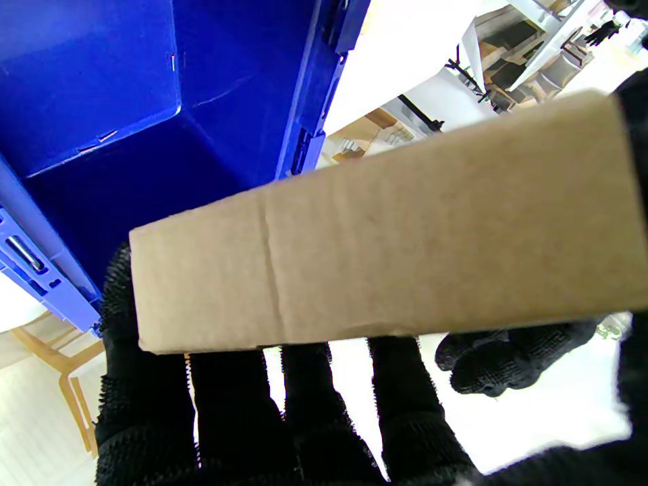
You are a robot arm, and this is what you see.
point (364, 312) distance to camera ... 7.0 cm
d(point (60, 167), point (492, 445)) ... 78.9 cm
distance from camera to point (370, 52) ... 56.8 cm
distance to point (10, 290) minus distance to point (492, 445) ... -28.6 cm
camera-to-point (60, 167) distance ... 31.8 cm
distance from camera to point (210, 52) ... 28.7 cm
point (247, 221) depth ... 8.1 cm
